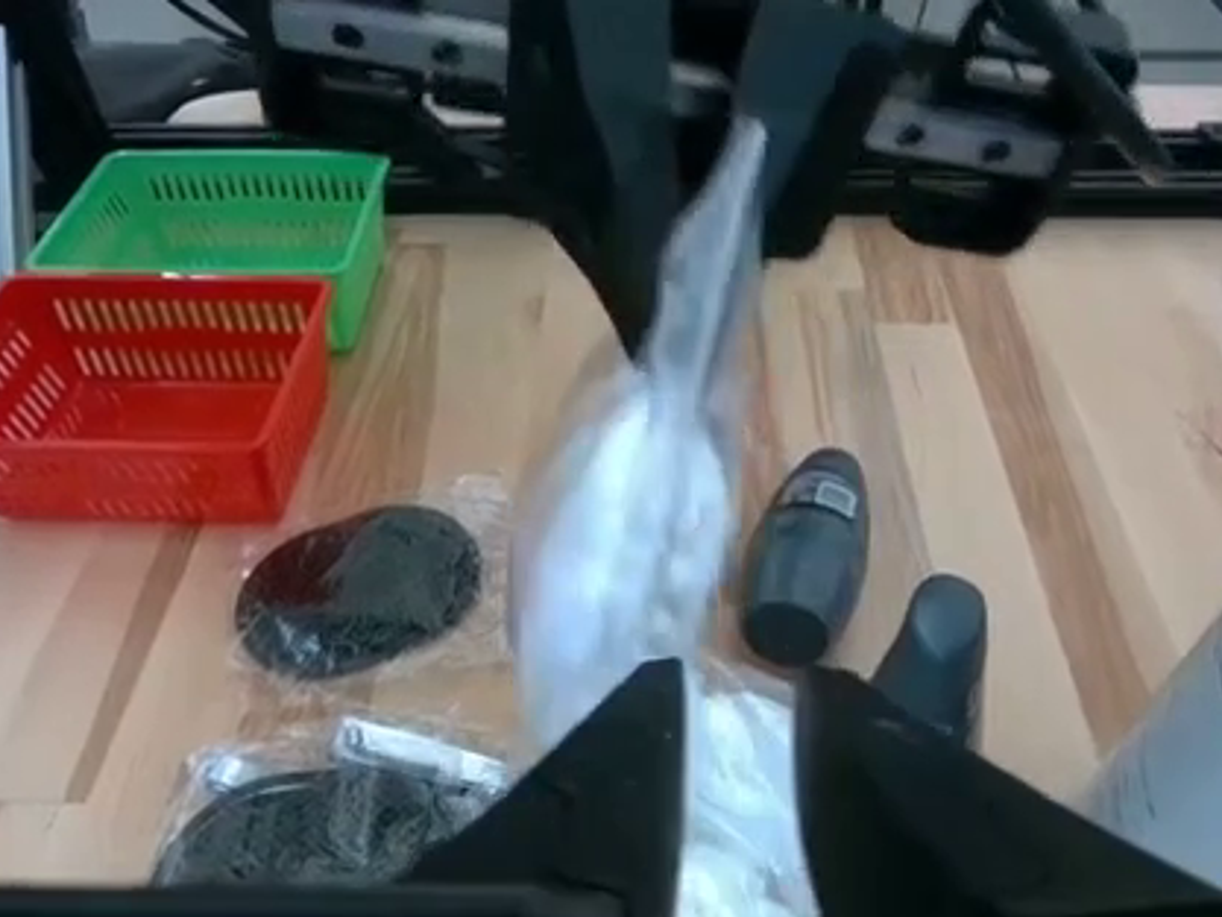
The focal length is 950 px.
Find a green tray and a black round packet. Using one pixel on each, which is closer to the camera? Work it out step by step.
Green tray: pixel (174, 209), depth ≈ 51.6 cm
Black round packet: pixel (364, 587), depth ≈ 38.1 cm
Comparison: 38.1 < 51.6
Answer: black round packet
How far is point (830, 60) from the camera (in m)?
0.179
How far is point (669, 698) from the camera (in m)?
0.093
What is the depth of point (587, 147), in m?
0.175
